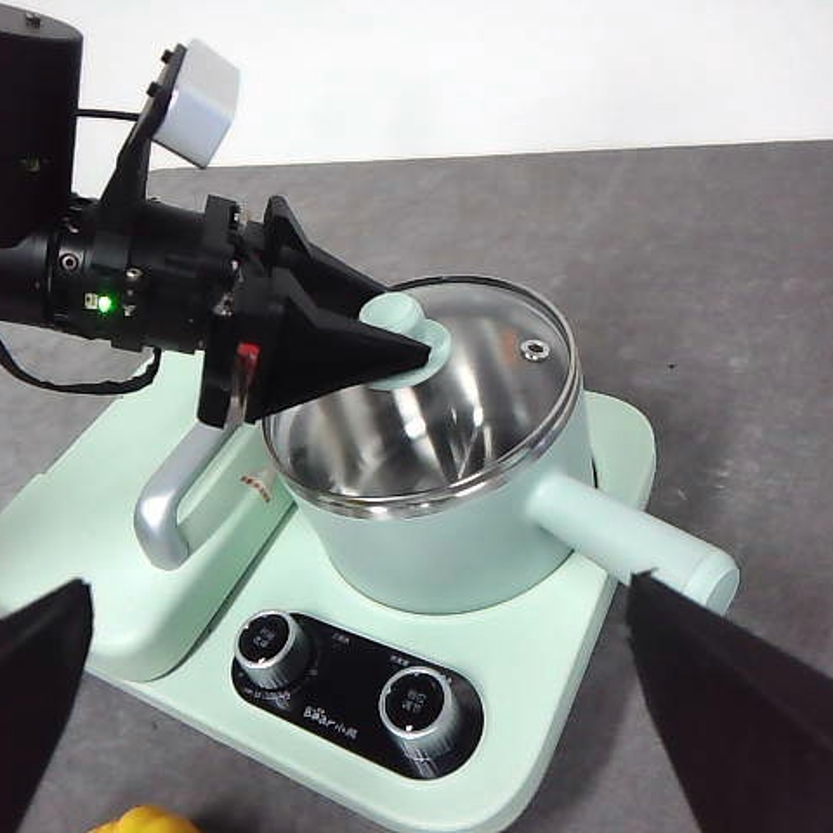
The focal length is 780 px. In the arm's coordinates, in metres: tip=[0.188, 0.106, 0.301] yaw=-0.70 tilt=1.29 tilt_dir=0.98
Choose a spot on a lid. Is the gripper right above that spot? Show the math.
Lid: at (521, 389)
Going straight down, the gripper lands: below the picture
Gap right in the picture ≈ 0.031 m
Gap up in the picture ≈ 0.202 m
Picture right, in the arm's axes = (cos(yaw), sin(yaw)) = (cos(-0.70), sin(-0.70)) = (0.765, -0.644)
Picture up, in the arm's axes = (-sin(yaw), cos(yaw)) = (0.644, 0.765)
Move = gap right · picture right + gap up · picture up = 0.031 · (0.765, -0.644) + 0.202 · (0.644, 0.765) = (0.154, 0.135) m
Goal = tip + move = (0.188, 0.106) + (0.154, 0.135) = (0.342, 0.241) m
Distance to move = √(0.154² + 0.135²) = 0.205 m
Lined up (within 0.02 m)? 0.205 ≥ 0.02, so no
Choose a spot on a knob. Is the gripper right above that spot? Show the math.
Knob: at (273, 646)
Going straight down, the gripper lands: below the picture
Gap right in the picture ≈ -0.115 m
Gap up in the picture ≈ 0.148 m
Picture right, in the arm's axes = (cos(yaw), sin(yaw)) = (cos(-0.70), sin(-0.70)) = (0.765, -0.644)
Picture up, in the arm's axes = (-sin(yaw), cos(yaw)) = (0.644, 0.765)
Move = gap right · picture right + gap up · picture up = -0.115 · (0.765, -0.644) + 0.148 · (0.644, 0.765) = (0.007, 0.187) m
Goal = tip + move = (0.188, 0.106) + (0.007, 0.187) = (0.195, 0.293) m
Distance to move = √(0.007² + 0.187²) = 0.187 m
Lined up (within 0.02 m)? 0.187 ≥ 0.02, so no
